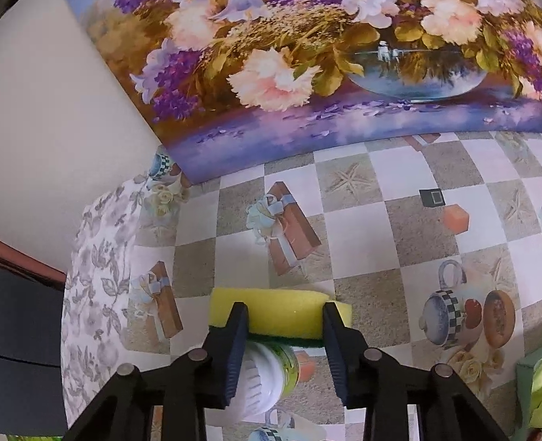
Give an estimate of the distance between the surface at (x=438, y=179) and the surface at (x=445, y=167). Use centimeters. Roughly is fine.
~2 centimeters
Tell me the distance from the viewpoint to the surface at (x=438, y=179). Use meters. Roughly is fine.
~0.21 meters
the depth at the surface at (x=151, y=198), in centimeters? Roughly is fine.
~32 centimeters
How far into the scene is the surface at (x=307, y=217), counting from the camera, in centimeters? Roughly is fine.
~24 centimeters
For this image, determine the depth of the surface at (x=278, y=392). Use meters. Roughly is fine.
~0.13 meters
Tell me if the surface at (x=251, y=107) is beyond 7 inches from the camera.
yes
